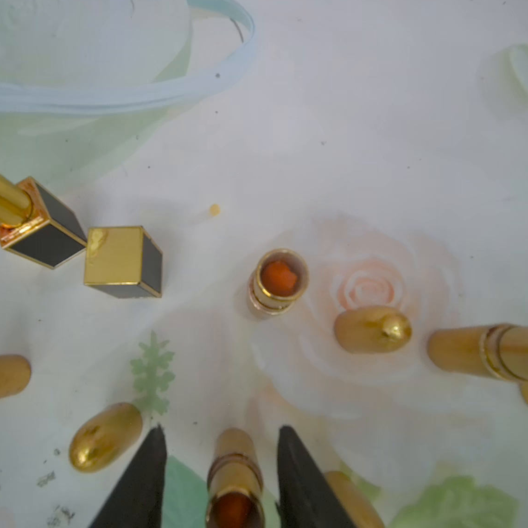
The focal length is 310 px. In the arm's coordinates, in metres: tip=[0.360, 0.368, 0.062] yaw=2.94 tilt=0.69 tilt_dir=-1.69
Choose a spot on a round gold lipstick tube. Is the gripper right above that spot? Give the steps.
Round gold lipstick tube: at (233, 472)
Where the gripper would land: (229, 405)
Error right in the picture ≈ 0.003 m
Error up in the picture ≈ -0.011 m
Picture right, in the arm's axes = (cos(yaw), sin(yaw)) = (cos(2.94), sin(2.94)) = (-0.980, 0.200)
Picture up, in the arm's axes = (-sin(yaw), cos(yaw)) = (-0.200, -0.980)
Move = error right × picture right + error up × picture up = 0.003 × (-0.980, 0.200) + (-0.011) × (-0.200, -0.980) = (-0.001, 0.011) m
New position = tip + move = (0.360, 0.368) + (-0.001, 0.011) = (0.359, 0.379) m
Length of the move = √((-0.001)² + 0.011²) = 0.011 m
Lined up (within 0.02 m)? 0.011 < 0.02, so yes
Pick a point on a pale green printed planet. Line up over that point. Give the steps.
Pale green printed planet: at (38, 68)
Where the gripper would land: (229, 405)
Error right in the picture ≈ -0.117 m
Error up in the picture ≈ 0.178 m
Picture right, in the arm's axes = (cos(yaw), sin(yaw)) = (cos(2.94), sin(2.94)) = (-0.980, 0.200)
Picture up, in the arm's axes = (-sin(yaw), cos(yaw)) = (-0.200, -0.980)
Move = error right × picture right + error up × picture up = -0.117 × (-0.980, 0.200) + 0.178 × (-0.200, -0.980) = (0.079, -0.198) m
New position = tip + move = (0.360, 0.368) + (0.079, -0.198) = (0.439, 0.170) m
Length of the move = √(0.079² + (-0.198)²) = 0.213 m
Lined up already (within 0.02 m)? 0.213 ≥ 0.02, so no
